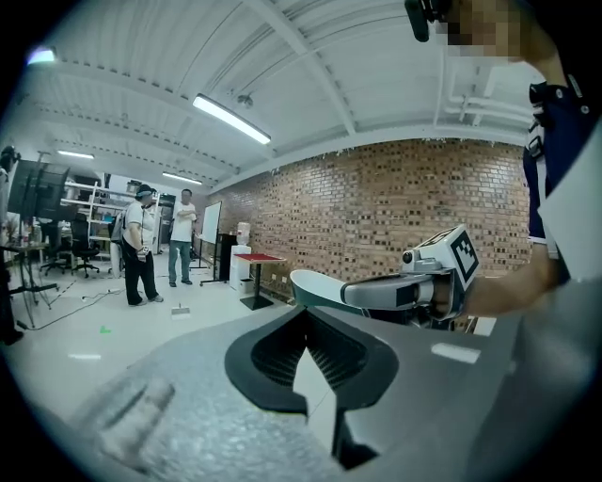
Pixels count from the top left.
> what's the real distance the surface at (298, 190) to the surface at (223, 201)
Roughly 109.6 inches.
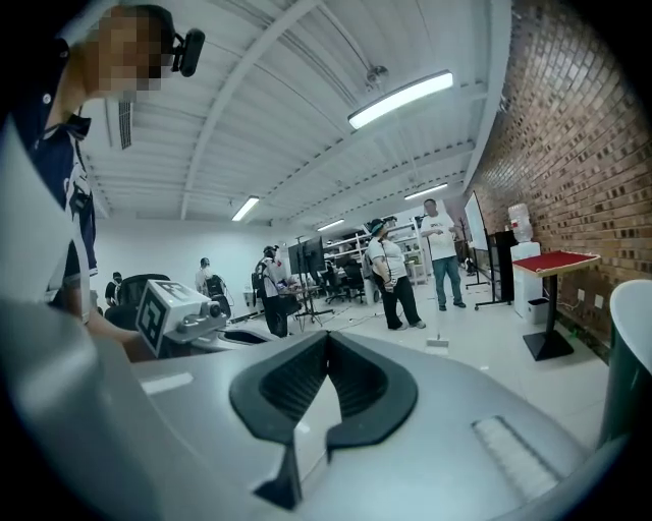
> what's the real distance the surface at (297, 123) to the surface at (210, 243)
Roughly 129.7 inches.
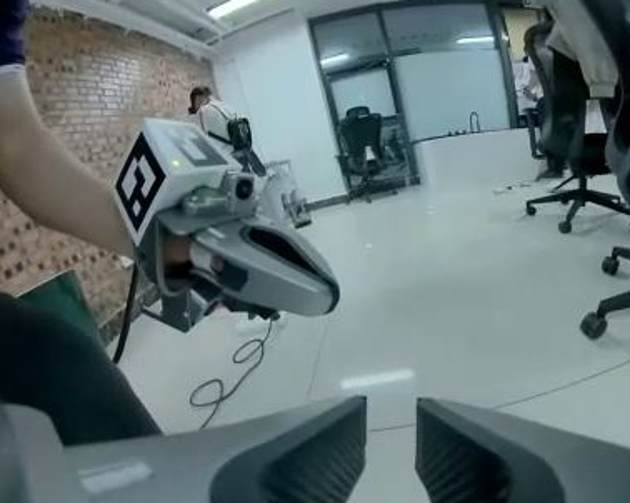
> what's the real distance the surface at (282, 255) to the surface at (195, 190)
Roughly 3.4 inches.
